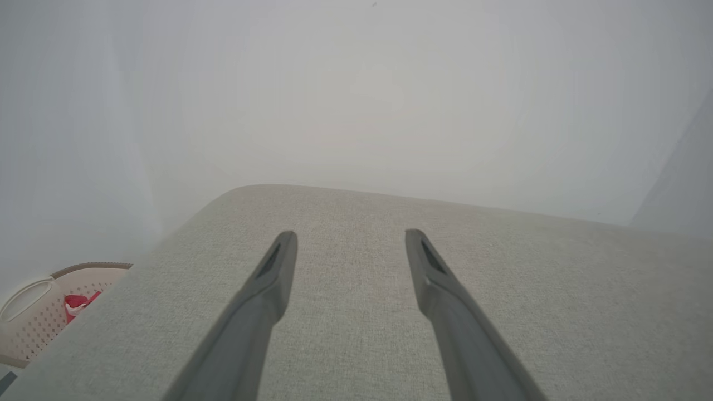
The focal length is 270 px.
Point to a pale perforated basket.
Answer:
[34,322]

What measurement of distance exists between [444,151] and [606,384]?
20.08 inches

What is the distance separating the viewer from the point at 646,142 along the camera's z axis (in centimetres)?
62.5

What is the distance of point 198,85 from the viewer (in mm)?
617

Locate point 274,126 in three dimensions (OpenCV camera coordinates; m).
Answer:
(-0.190, -0.161, 0.655)

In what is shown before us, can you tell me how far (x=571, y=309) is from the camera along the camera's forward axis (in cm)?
29.0

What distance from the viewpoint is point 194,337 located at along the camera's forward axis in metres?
0.23

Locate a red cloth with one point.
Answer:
[76,305]

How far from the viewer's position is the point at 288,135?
66.4cm

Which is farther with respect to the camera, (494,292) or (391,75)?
(391,75)

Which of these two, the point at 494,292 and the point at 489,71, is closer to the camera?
the point at 494,292

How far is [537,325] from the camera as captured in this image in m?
0.27

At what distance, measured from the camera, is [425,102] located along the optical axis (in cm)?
60.9

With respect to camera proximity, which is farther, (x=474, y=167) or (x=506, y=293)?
(x=474, y=167)

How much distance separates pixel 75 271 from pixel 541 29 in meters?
1.14

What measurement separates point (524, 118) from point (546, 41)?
0.16m

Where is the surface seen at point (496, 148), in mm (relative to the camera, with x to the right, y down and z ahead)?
(336, -107, 646)

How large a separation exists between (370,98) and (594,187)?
2.015 ft

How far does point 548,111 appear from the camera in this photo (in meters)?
0.60
